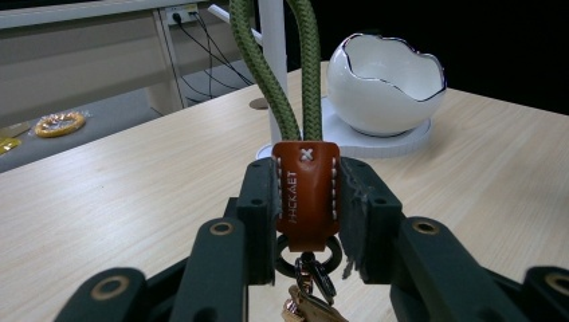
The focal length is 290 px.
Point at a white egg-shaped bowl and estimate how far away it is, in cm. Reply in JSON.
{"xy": [372, 83], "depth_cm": 28.9}
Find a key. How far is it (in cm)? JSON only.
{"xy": [318, 310], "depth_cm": 9.0}
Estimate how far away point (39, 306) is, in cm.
20.3
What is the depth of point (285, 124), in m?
0.11
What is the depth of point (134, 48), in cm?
135.3
